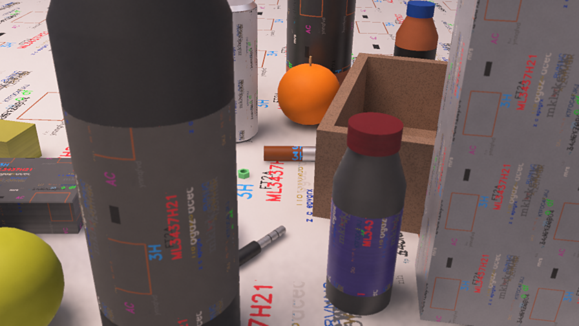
Q: Is it the plug @ (258, 245) or the bottle @ (366, 215) that's closer to the camera? Use a full sentence.
A: Weighing the plug @ (258, 245) against the bottle @ (366, 215) for camera distance, the nearer is the bottle.
Q: Is it the spot at pixel (324, 54) or the battery @ (289, 153) that's closer to the camera? Use a full sentence.
A: Weighing the spot at pixel (324, 54) against the battery @ (289, 153) for camera distance, the nearer is the battery @ (289, 153).
Q: Is it the nut @ (243, 173) or the spot at pixel (422, 33) that's closer to the camera? Use a full sentence.
A: Weighing the nut @ (243, 173) against the spot at pixel (422, 33) for camera distance, the nearer is the nut @ (243, 173).
